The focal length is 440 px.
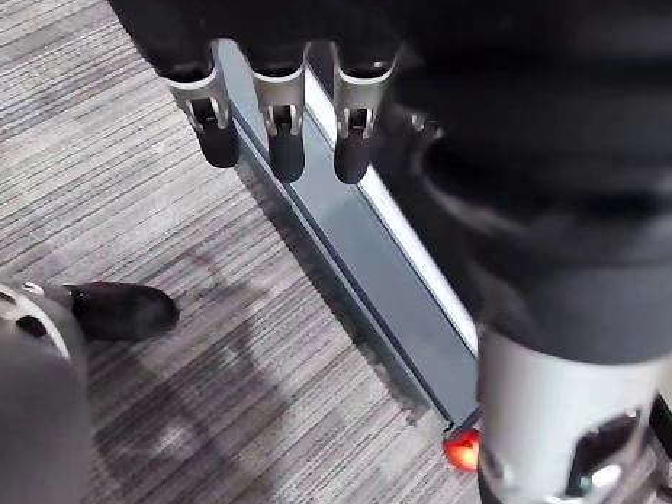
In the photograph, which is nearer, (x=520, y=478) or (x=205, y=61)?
(x=520, y=478)

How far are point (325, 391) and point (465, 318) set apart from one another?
21.2 centimetres

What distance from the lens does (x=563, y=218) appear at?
0.061 m

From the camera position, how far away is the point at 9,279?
0.493 m

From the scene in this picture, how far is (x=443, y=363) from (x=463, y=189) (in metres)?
0.428

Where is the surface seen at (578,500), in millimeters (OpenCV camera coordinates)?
(53, 55, 94)

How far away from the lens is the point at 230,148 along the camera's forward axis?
171 millimetres

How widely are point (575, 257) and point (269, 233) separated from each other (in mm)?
540

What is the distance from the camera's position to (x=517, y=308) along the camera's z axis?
0.074m

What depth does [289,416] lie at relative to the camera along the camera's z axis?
1.808 ft

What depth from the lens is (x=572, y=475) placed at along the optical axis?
90 mm

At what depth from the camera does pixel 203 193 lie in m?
0.572

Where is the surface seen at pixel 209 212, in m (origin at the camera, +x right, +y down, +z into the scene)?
(-0.163, -0.050, 0.570)

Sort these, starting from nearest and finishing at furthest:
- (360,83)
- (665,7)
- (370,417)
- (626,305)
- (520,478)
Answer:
1. (665,7)
2. (626,305)
3. (520,478)
4. (360,83)
5. (370,417)

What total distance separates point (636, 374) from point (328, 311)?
1.717ft

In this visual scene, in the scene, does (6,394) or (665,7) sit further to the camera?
(6,394)

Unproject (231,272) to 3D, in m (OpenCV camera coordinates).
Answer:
(-0.135, 0.027, 0.565)

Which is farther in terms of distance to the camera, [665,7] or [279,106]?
[279,106]

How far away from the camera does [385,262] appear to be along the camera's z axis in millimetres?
461

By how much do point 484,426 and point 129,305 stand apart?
1.552 feet

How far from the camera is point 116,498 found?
484 millimetres

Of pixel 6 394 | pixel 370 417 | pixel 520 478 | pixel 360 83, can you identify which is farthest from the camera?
pixel 370 417
